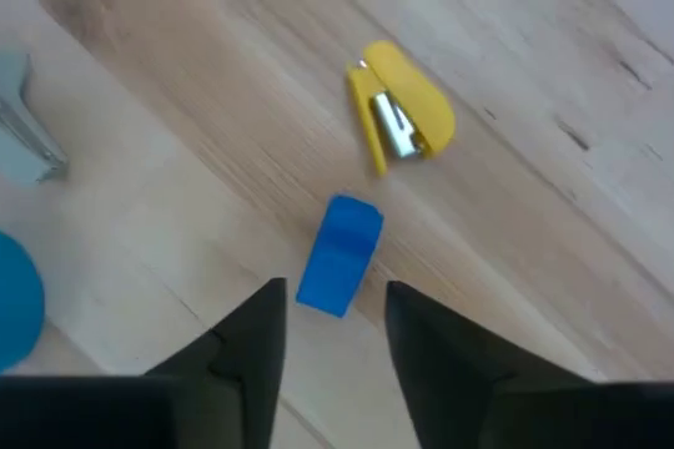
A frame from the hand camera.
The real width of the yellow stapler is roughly 2.4 cm.
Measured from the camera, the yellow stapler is 12.6 cm away.
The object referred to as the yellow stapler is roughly 3.6 cm long.
